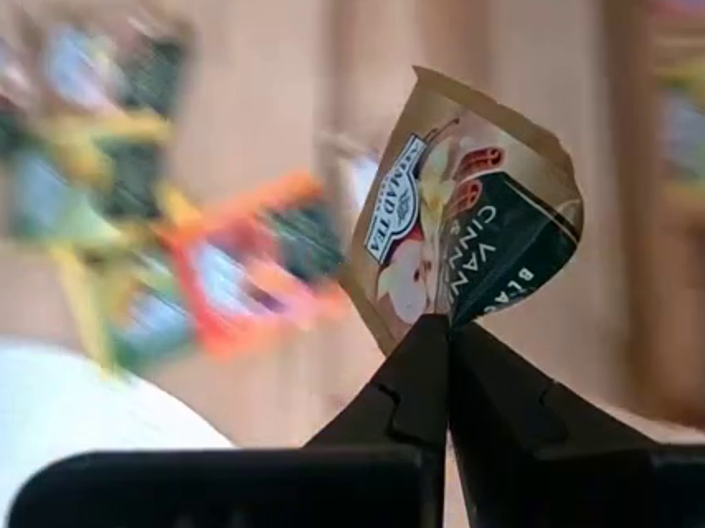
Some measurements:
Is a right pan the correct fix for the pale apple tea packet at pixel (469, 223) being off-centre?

yes

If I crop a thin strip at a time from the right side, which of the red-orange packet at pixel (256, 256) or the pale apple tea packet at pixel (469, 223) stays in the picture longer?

the red-orange packet

